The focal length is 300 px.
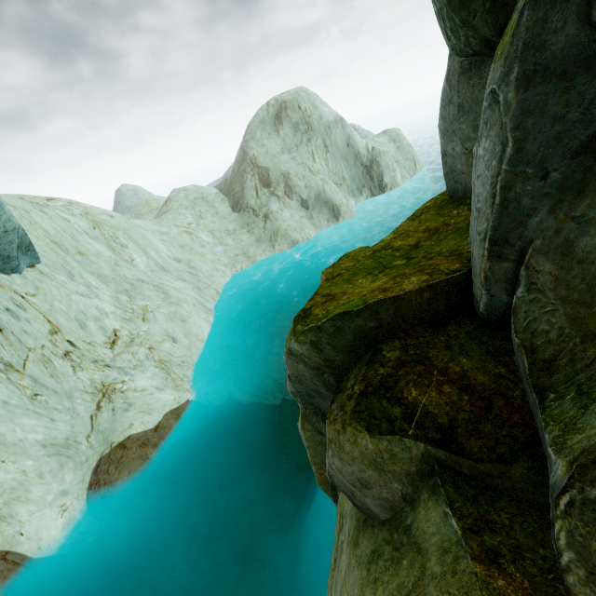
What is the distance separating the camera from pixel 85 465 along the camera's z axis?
11586 millimetres

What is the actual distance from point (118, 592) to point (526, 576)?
507 inches

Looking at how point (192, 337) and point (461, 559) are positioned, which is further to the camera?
point (192, 337)

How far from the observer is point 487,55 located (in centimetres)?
423

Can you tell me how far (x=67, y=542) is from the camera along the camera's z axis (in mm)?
9961

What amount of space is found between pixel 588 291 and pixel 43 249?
18.7 meters

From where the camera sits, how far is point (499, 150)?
122 inches

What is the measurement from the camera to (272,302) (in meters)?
26.7

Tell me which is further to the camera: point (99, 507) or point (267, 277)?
point (267, 277)

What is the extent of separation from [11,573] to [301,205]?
29930mm

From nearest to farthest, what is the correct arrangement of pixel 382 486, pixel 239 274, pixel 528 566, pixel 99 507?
pixel 528 566
pixel 382 486
pixel 99 507
pixel 239 274

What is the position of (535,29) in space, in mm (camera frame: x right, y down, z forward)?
(1996, -2254, 2500)

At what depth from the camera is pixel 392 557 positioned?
3371 millimetres

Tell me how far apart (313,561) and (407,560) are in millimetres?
7526

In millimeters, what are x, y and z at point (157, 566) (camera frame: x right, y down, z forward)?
(-4755, 9114, 10109)

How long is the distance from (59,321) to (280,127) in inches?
1162

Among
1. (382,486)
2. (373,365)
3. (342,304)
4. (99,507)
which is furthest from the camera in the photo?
(99,507)

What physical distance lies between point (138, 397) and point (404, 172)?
3849 centimetres

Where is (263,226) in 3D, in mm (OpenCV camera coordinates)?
(-3479, -7097, 29688)

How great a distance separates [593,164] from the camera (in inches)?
102

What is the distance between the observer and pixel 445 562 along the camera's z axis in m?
2.62

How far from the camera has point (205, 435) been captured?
13.5 metres
